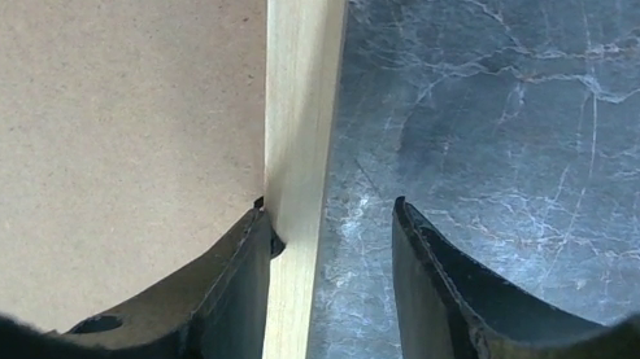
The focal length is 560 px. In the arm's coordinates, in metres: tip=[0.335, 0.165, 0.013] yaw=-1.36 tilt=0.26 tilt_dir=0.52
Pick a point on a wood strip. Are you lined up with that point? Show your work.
Wood strip: pixel (294, 196)
Where the gripper would land: (336, 186)
Offset right in the picture ~ -0.011 m
Offset up in the picture ~ 0.002 m
Picture right, in the arm's axes = (cos(yaw), sin(yaw)) = (cos(-1.36), sin(-1.36)) = (0.209, -0.978)
Picture up, in the arm's axes = (-sin(yaw), cos(yaw)) = (0.978, 0.209)
Move = offset right * picture right + offset up * picture up = -0.011 * (0.209, -0.978) + 0.002 * (0.978, 0.209) = (0.000, 0.011) m
Target = tip + move = (0.335, 0.165) + (0.000, 0.011) = (0.335, 0.176) m
Distance to move = sqrt(0.000**2 + 0.011**2) = 0.011 m
Lined up (within 0.02 m)? 0.011 < 0.02, so yes
